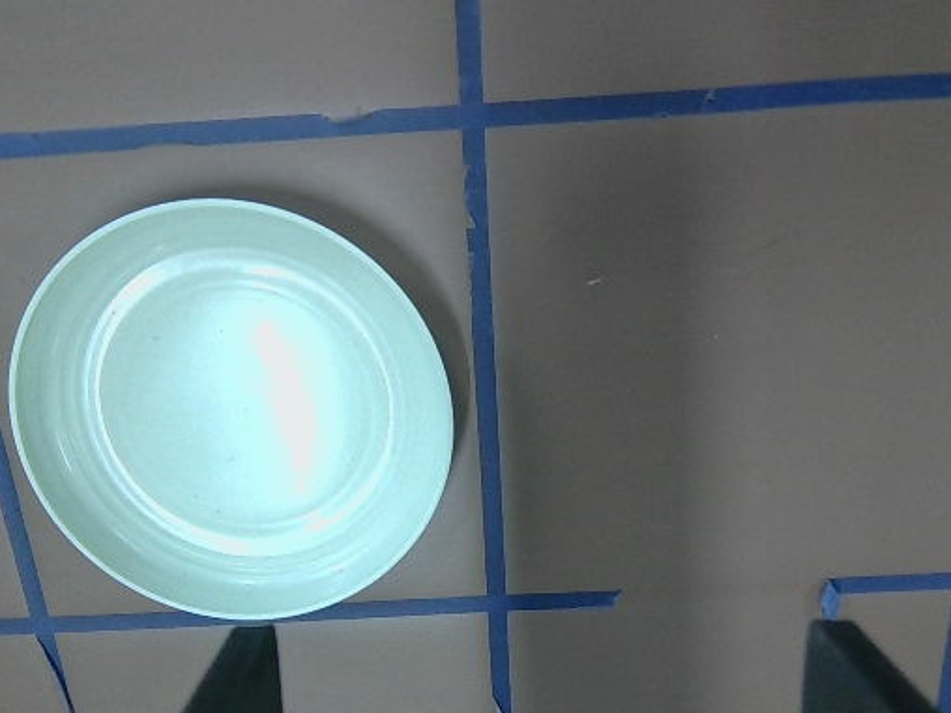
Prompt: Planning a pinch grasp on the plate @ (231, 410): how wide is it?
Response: ~19.6 cm

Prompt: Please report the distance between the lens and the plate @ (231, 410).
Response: ~40.8 cm

